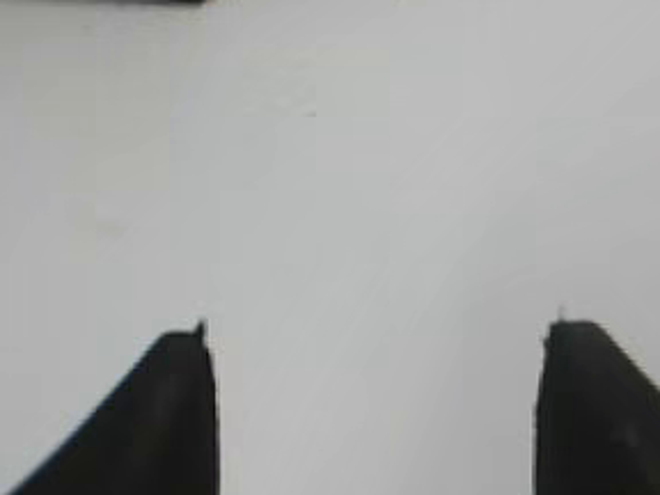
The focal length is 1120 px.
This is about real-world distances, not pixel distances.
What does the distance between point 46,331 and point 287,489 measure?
9.1 centimetres

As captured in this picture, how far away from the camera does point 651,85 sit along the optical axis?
39.8cm

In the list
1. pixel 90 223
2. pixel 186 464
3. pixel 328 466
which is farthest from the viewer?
pixel 90 223

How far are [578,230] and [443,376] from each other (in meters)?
0.070

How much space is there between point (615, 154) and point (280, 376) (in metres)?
0.139

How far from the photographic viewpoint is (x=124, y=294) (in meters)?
0.363

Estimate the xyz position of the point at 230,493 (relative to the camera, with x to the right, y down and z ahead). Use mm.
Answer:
(-28, 71, 332)

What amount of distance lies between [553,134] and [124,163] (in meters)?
0.148

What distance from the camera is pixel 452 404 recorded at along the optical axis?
343 mm

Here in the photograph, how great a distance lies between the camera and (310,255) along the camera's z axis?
1.206 feet

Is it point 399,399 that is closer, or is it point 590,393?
point 590,393

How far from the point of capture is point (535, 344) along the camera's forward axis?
35.1 centimetres

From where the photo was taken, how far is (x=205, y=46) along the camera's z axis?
410 millimetres

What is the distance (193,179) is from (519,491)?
0.485 ft

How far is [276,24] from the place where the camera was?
0.415m

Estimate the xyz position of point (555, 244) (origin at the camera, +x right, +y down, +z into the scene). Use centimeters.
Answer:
(7.5, -0.1, 36.8)

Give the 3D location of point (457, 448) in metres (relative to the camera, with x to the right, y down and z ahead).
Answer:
(0.038, 0.060, 0.337)

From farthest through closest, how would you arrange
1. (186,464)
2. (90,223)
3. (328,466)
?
(90,223) → (328,466) → (186,464)

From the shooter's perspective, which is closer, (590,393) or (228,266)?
(590,393)

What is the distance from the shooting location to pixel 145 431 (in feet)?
0.314

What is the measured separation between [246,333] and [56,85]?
120 mm

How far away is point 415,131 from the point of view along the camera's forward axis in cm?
39.0

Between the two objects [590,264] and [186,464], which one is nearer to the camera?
[186,464]
